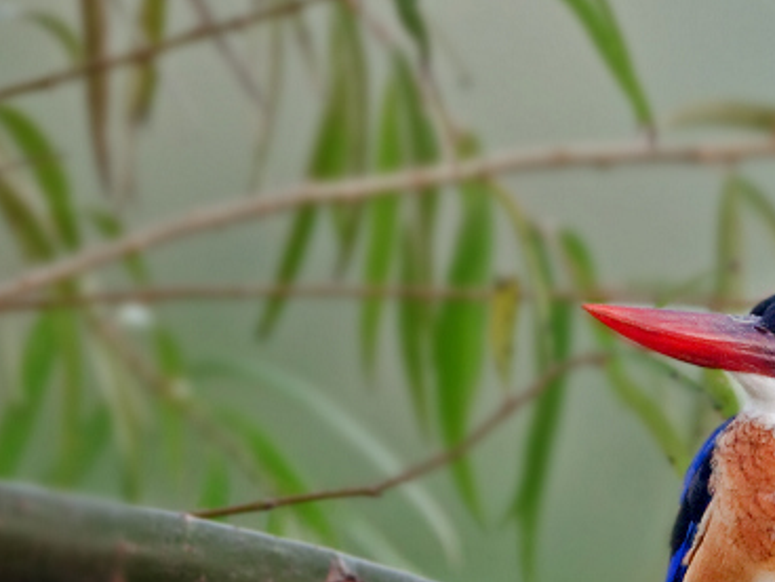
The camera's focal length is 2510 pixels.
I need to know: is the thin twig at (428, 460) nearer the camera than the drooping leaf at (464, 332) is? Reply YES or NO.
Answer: YES
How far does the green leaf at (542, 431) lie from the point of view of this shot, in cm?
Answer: 86.5 cm
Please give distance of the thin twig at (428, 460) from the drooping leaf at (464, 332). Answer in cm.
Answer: 29.6 cm
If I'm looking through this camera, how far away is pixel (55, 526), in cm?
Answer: 46.2 cm
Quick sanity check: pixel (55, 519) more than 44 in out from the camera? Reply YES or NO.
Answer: NO
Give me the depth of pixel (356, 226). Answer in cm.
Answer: 90.3 cm
